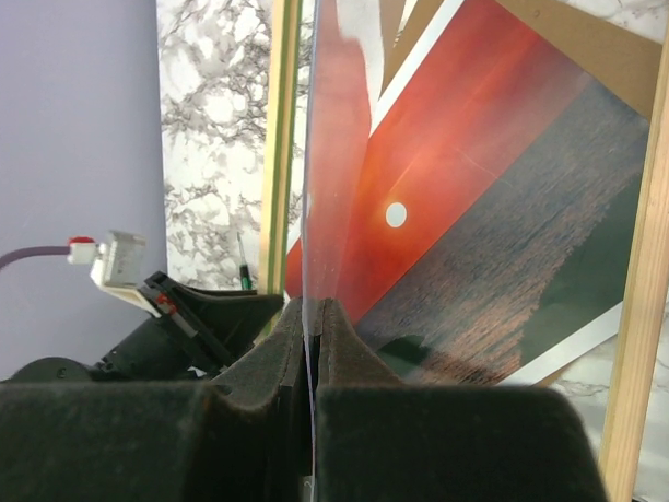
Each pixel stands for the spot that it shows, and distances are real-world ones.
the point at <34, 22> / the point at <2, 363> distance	21.5 inches
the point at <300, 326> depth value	4.4 inches
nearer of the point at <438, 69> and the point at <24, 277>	The point at <438, 69>
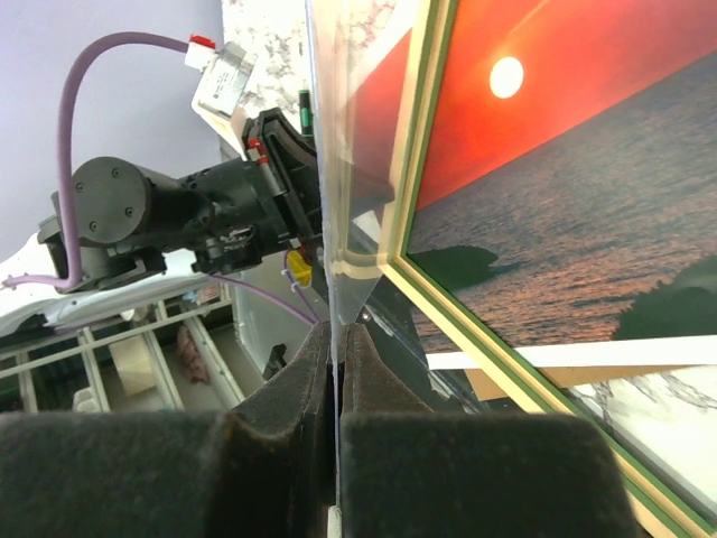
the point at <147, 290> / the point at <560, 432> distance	22.7 inches
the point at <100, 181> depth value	11.6 inches
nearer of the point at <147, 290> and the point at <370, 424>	The point at <370, 424>
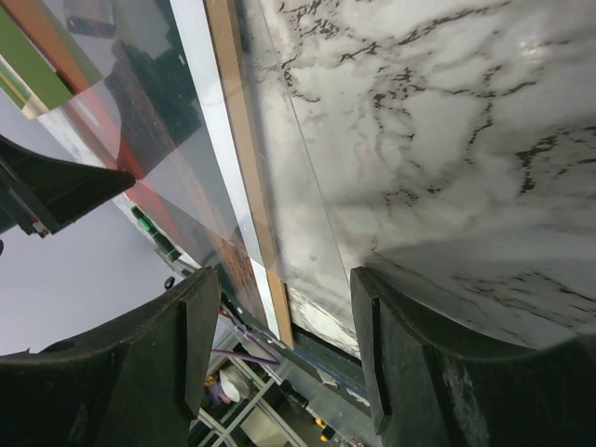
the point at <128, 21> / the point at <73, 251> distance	29.6 inches
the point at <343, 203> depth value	4.8 inches
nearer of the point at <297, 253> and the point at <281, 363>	The point at <297, 253>
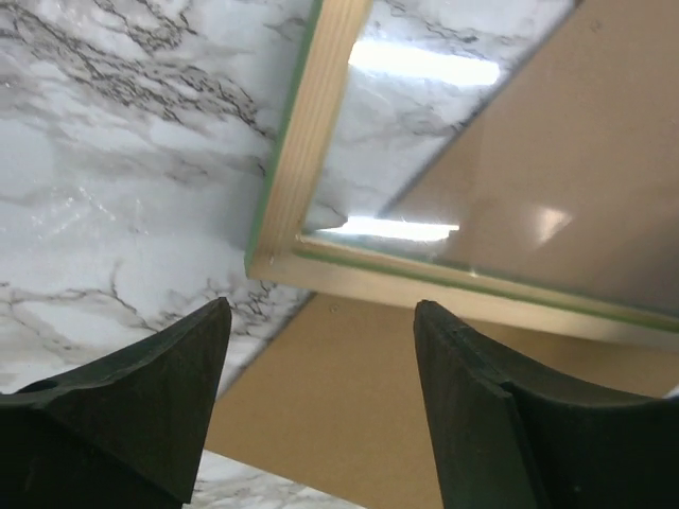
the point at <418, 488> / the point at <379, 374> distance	4.7 inches
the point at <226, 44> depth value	6.2 inches
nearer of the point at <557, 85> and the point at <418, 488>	The point at <557, 85>
